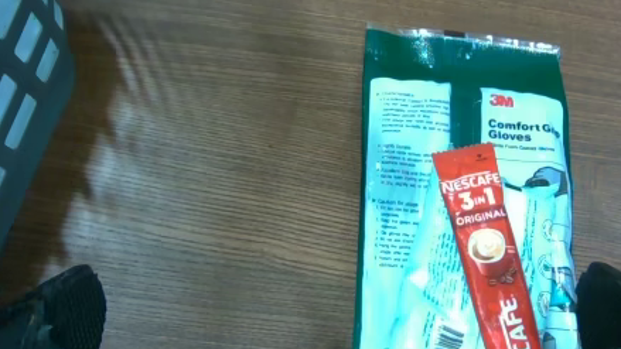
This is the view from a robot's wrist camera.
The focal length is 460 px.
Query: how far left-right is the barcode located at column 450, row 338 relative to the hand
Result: That's 5.2 centimetres to the right.
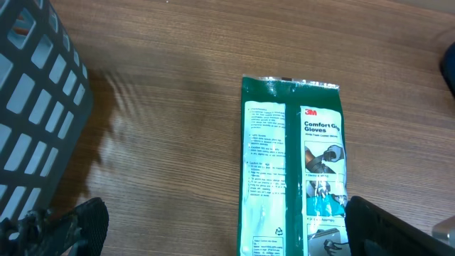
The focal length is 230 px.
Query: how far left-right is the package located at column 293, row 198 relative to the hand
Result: That's 7.3 centimetres to the right.
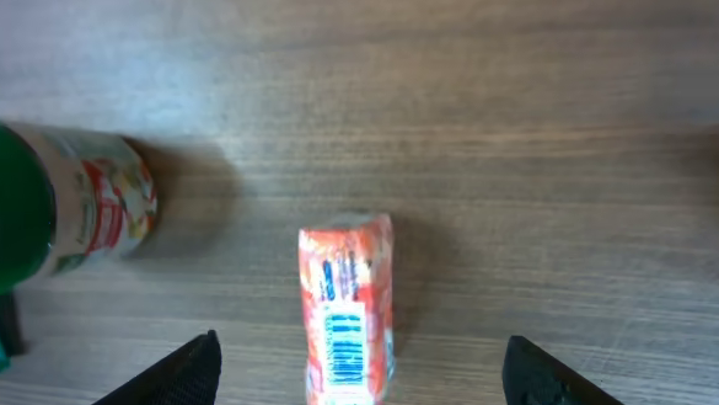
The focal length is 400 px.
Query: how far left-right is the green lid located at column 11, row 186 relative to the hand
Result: That's 11.8 centimetres to the left.
